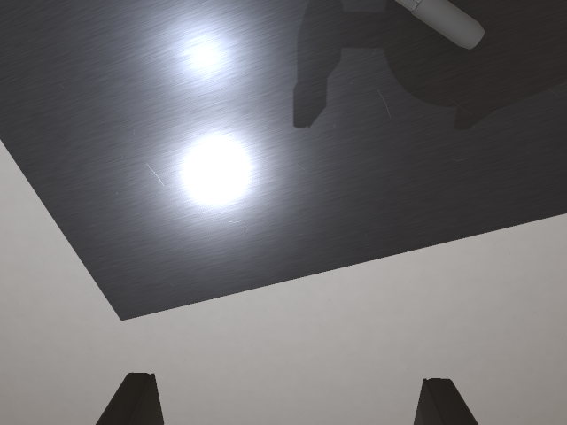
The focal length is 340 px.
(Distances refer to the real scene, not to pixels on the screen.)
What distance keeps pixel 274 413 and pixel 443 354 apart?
834mm

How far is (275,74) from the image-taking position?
219 mm

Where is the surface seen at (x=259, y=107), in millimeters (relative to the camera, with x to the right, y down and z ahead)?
(-16, -70, 228)

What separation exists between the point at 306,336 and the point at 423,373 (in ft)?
1.811

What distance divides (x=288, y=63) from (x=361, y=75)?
47 mm

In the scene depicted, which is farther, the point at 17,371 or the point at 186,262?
the point at 17,371

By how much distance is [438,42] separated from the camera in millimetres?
209

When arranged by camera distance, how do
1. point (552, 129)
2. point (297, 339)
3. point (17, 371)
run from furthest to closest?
1. point (17, 371)
2. point (297, 339)
3. point (552, 129)

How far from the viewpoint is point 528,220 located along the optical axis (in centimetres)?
25.7

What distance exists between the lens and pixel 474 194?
250 mm

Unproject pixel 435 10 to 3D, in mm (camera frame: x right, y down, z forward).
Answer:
(84, -112, 189)

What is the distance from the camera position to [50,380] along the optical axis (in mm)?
1603

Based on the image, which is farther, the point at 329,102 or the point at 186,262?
the point at 186,262

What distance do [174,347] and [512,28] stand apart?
1.582m

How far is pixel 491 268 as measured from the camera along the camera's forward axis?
1266 millimetres

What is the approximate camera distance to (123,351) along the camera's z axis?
1.509 m

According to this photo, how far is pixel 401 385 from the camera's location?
5.071ft
